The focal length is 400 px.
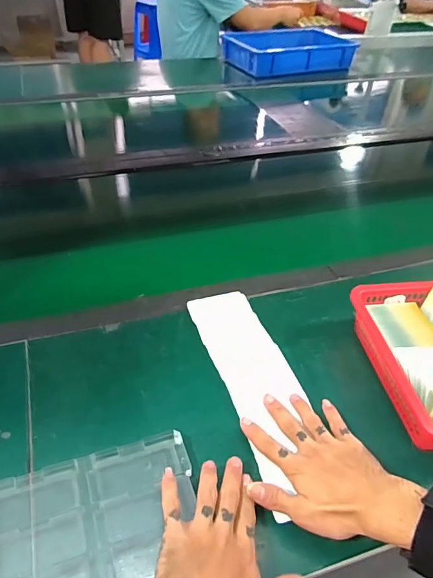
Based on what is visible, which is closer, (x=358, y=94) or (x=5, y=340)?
(x=5, y=340)

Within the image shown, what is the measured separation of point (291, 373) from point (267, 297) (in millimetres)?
142

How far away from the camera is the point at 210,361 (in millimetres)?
503

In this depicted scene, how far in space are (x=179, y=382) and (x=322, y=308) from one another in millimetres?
246

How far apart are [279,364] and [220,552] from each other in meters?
0.240

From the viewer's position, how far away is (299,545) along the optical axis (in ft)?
1.172

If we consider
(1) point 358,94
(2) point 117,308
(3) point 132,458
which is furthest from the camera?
(1) point 358,94

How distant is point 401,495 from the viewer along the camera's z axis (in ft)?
1.034

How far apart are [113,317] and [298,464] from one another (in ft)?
1.035

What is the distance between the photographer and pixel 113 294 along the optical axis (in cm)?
82.3

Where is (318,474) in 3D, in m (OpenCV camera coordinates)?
(0.094, 0.171, 0.364)

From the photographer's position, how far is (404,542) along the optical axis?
0.965ft

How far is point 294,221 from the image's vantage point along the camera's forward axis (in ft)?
2.879

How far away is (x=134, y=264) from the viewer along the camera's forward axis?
0.841m

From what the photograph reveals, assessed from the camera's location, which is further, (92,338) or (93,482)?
(92,338)

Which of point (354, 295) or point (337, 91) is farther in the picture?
point (337, 91)

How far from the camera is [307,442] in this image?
398mm

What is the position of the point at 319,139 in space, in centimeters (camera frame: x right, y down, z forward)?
(25.3, -36.6, 105.2)

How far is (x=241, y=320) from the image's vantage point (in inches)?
21.81

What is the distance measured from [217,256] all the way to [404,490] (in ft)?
2.037

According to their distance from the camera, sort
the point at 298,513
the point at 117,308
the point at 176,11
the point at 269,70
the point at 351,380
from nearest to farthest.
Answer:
1. the point at 298,513
2. the point at 351,380
3. the point at 117,308
4. the point at 269,70
5. the point at 176,11

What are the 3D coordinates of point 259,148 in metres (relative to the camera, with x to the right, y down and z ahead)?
(0.100, -0.331, 0.998)

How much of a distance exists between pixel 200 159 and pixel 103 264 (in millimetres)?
336
